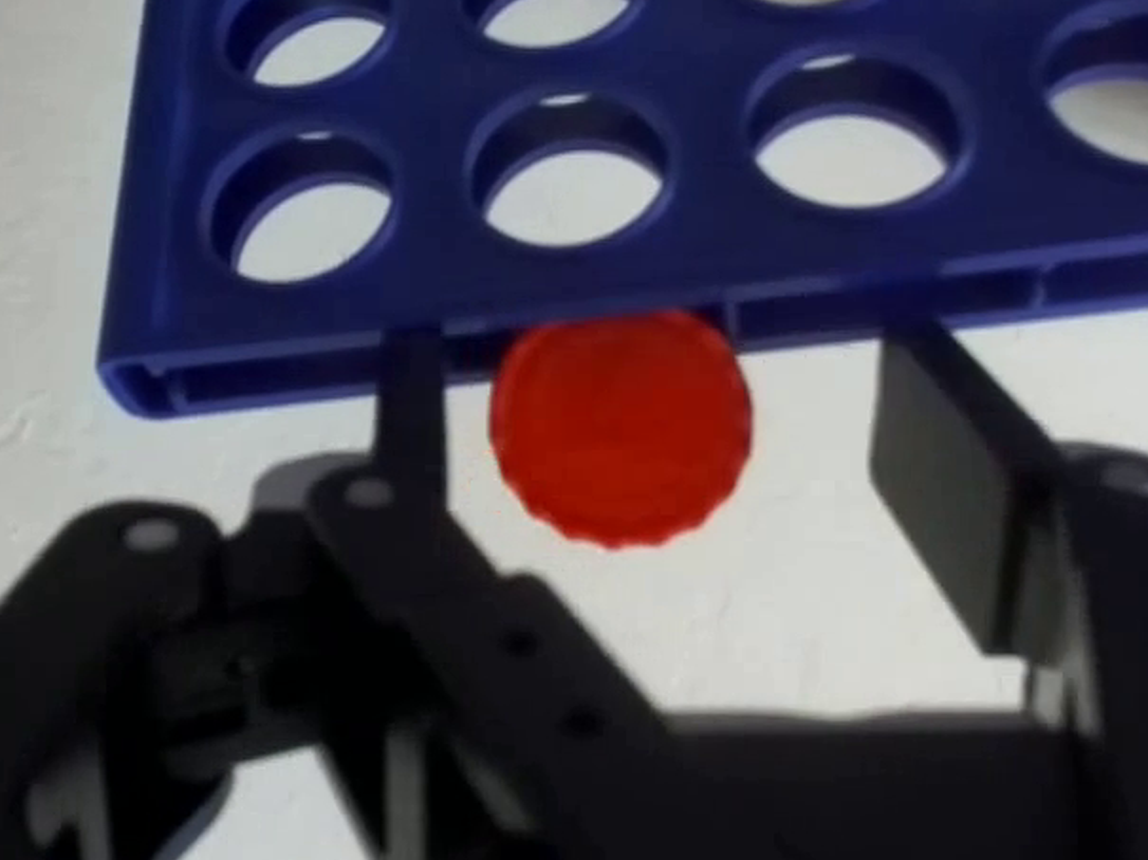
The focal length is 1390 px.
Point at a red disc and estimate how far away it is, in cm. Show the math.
Location: (625, 418)
Opposite edges: (493, 448), (749, 417)
Size in the image = √((749 - 493)² + (448 - 417)²) = 258 px
Real size ≈ 3.0 cm
Distance = focal length · real size / size in the image = 1390 · 3.0 / 258 = 16.2 cm
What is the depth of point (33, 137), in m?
0.325
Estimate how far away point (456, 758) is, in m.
0.097
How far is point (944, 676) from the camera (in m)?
0.363
